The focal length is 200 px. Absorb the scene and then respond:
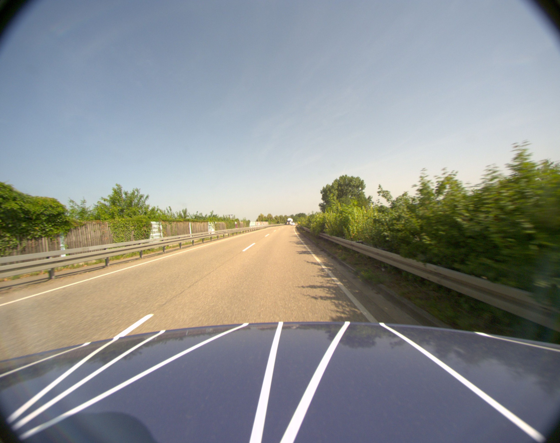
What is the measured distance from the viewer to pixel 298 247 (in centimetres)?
1258

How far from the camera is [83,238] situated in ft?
33.0

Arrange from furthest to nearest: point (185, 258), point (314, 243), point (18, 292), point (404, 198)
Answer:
point (314, 243) > point (185, 258) > point (18, 292) > point (404, 198)

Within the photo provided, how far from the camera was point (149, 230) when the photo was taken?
48.7ft

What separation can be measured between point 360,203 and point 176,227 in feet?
197

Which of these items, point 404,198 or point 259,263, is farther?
point 259,263

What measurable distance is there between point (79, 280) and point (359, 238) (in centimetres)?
984

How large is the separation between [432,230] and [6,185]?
536 inches

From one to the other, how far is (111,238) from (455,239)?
15400 mm

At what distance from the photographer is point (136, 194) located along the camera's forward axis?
51.7ft

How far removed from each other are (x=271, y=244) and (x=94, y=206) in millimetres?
13280

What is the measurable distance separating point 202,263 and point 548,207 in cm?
939

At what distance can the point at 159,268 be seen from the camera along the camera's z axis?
786 centimetres

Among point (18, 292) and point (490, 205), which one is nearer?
point (490, 205)

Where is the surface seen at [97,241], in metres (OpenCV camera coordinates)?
(-10.09, 0.95, 10.82)

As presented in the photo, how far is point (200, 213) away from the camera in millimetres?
29262

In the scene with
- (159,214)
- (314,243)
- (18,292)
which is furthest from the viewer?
(159,214)

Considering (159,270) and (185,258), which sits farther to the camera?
(185,258)

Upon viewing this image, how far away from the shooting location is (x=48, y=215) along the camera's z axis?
8161mm

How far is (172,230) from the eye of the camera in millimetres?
17952

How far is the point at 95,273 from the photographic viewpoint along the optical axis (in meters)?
7.95

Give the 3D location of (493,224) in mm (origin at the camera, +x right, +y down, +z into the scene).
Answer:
(2636, 5, 2443)

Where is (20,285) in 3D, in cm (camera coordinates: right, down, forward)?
(-888, 211, 670)
